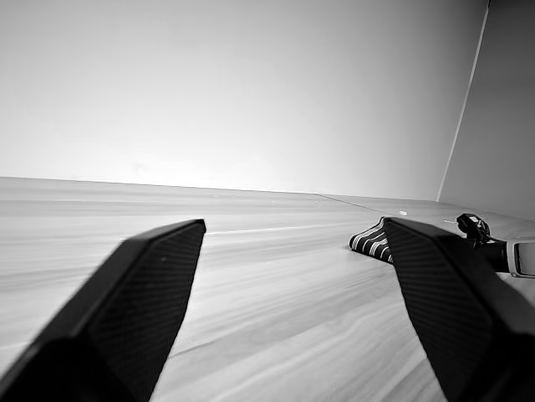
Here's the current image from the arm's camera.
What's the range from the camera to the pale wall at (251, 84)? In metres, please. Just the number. 0.723
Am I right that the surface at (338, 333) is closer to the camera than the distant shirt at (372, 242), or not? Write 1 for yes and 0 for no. 1
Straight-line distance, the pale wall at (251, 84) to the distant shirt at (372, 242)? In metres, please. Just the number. 0.569
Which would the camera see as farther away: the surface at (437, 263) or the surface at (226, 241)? surface at (226, 241)
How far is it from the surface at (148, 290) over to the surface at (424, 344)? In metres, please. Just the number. 0.077
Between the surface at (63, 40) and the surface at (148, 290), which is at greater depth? surface at (63, 40)
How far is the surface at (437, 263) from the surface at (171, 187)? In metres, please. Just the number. 0.691
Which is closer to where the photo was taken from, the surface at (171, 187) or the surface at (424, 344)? surface at (424, 344)
